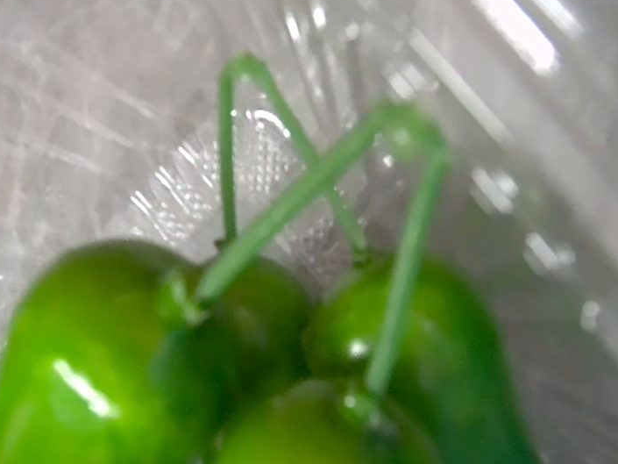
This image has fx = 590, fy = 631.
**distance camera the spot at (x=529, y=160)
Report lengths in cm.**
Roughly 9.5 cm from the viewpoint.

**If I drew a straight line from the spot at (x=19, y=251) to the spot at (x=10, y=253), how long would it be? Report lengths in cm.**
Somewhere around 0.2 cm.

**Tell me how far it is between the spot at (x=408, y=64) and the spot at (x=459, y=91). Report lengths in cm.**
Estimated: 0.9 cm.

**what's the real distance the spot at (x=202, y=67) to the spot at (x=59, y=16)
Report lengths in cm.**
Looks like 3.1 cm.

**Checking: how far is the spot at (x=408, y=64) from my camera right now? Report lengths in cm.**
The spot at (x=408, y=64) sits about 10.0 cm away.

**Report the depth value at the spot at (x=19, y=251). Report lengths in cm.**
That's 11.2 cm.

